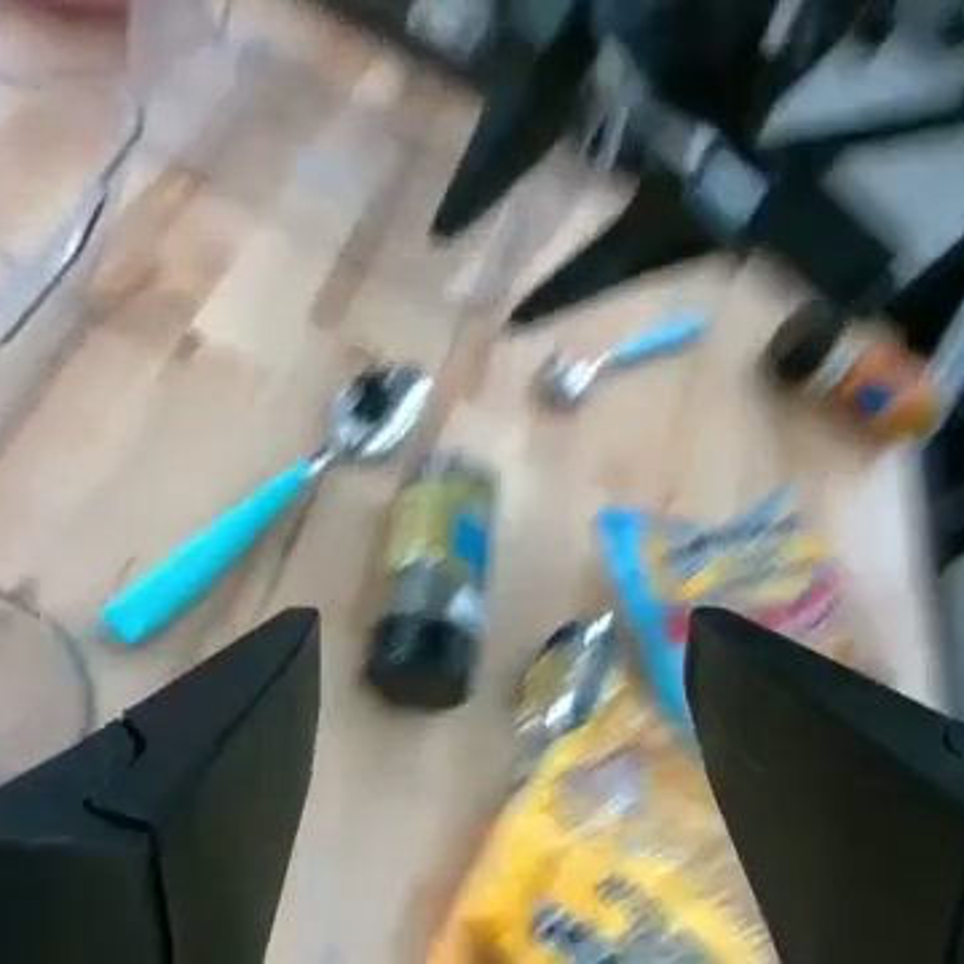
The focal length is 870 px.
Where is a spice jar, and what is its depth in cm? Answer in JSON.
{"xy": [834, 360], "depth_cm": 56.4}
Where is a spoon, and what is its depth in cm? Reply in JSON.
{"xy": [381, 400], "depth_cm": 41.1}
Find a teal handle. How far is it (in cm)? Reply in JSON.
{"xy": [167, 590], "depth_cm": 32.5}
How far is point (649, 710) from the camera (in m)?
0.350
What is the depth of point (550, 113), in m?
0.300
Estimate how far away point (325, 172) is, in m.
0.511
